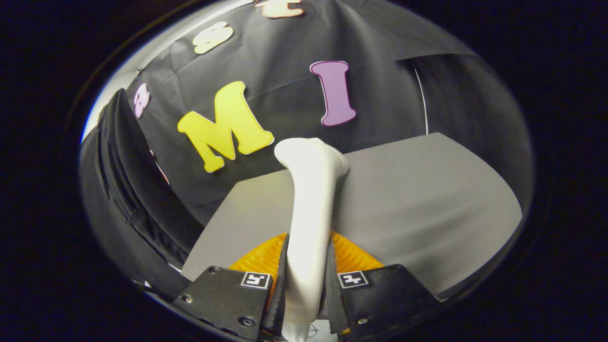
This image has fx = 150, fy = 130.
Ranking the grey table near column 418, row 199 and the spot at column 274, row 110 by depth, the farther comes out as the spot at column 274, row 110.
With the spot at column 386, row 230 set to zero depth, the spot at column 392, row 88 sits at 254 mm.
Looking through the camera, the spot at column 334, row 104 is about 463 mm away.
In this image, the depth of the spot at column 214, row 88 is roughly 412 mm.
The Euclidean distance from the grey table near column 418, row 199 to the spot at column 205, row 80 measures 740 mm.
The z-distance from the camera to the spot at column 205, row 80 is 383 mm.
